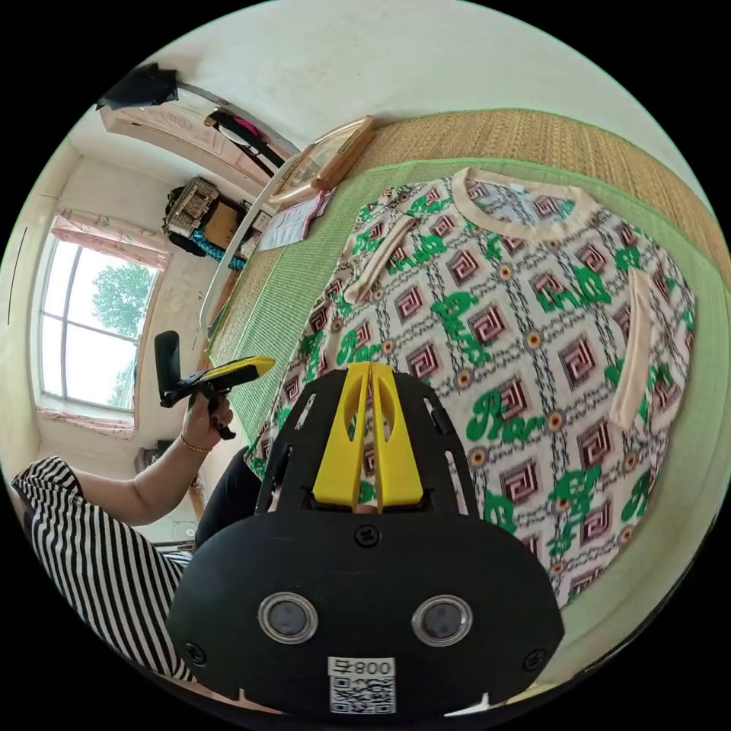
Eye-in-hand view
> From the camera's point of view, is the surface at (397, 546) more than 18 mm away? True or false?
True.
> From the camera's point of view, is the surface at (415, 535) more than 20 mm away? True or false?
True.
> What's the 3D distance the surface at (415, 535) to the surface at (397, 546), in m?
0.006
